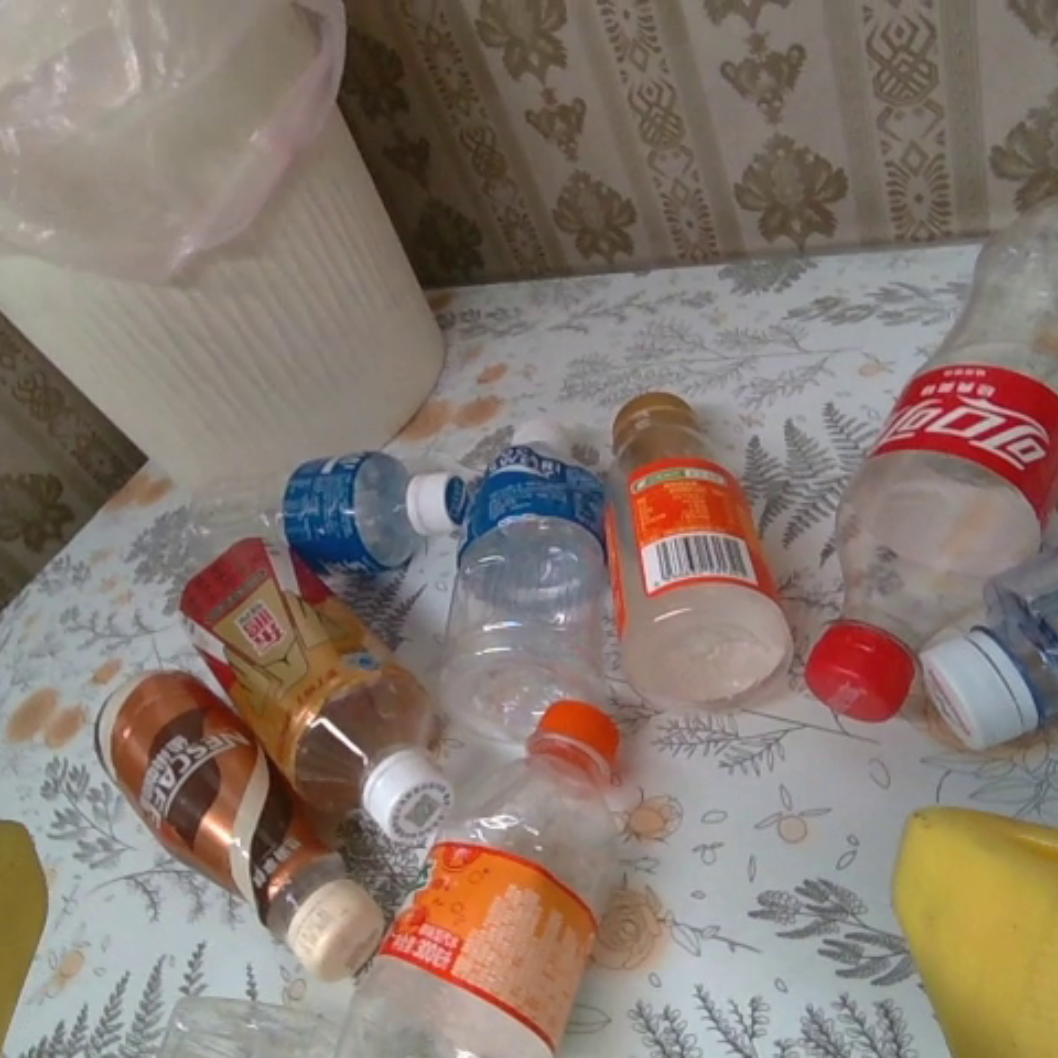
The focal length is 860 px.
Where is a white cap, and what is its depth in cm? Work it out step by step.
Location: (977, 688)
Opposite edges: (953, 639), (1004, 742)
Size in the image = √((1004 − 953)² + (742 − 639)²) = 115 px
True size ≈ 3.2 cm
Distance = focal length × true size / size in the image = 860 × 3.2 / 115 = 23.9 cm
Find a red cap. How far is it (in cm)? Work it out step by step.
Location: (860, 671)
Opposite edges: (840, 713), (881, 630)
Size in the image = √((881 − 840)² + (713 − 630)²) = 93 px
True size ≈ 3.0 cm
Distance = focal length × true size / size in the image = 860 × 3.0 / 93 = 27.7 cm
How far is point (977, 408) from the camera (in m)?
0.287
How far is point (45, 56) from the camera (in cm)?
36.8
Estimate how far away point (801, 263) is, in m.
0.498
